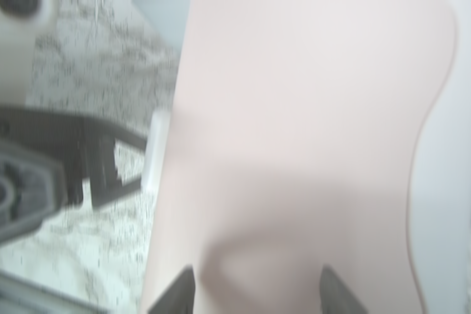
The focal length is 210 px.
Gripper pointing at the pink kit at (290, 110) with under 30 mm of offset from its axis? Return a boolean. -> false
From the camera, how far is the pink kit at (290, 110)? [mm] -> about 105 mm
